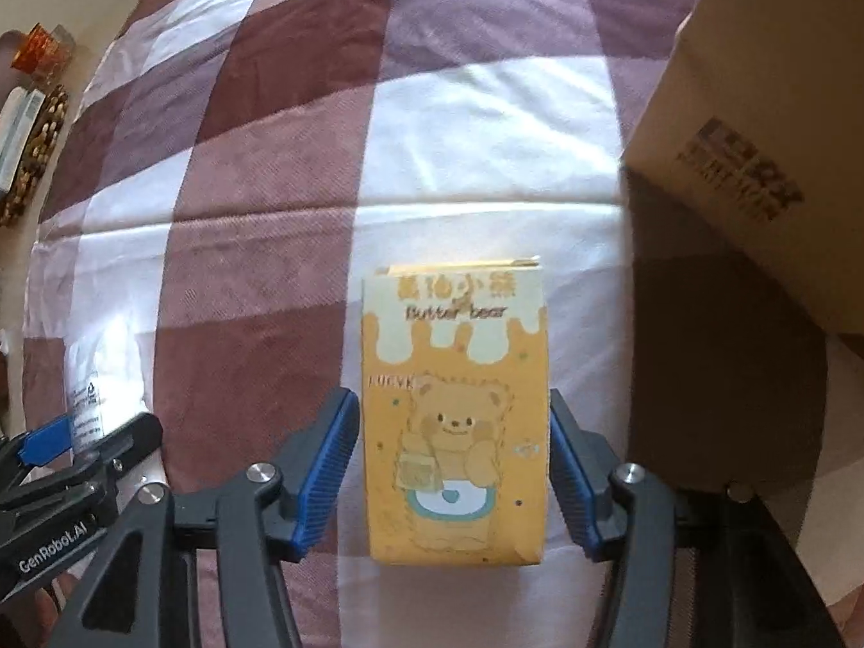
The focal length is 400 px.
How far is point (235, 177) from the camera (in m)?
0.166
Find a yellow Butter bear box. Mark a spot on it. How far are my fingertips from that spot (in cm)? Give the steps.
Where the fingertips would meet: pixel (446, 399), depth ≈ 12.9 cm
Yellow Butter bear box: pixel (453, 338), depth ≈ 9.3 cm
Ahead = object depth - fingertip depth = 9.3 - 12.9 = -3.6 cm
Right of the fingertips ≈ 0.1 cm
Down from the fingertips ≈ -2.5 cm
Distance = sqrt(ahead^2 + right^2 + down^2) = sqrt((-3.6)^2 + 0.1^2 + (-2.5)^2) = 4.4 cm
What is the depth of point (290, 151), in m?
0.163
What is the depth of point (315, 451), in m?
0.087
